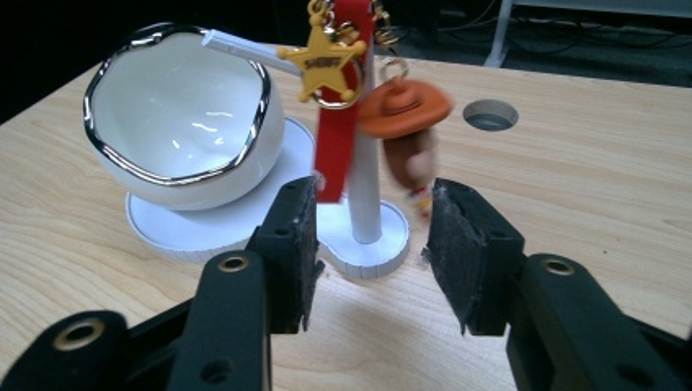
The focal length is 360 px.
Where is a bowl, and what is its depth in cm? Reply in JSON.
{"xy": [183, 109], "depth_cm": 29.5}
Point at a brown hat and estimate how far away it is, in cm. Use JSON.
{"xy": [405, 106], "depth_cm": 13.2}
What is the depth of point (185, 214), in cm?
28.0
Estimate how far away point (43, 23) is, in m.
0.900
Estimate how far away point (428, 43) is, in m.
1.703
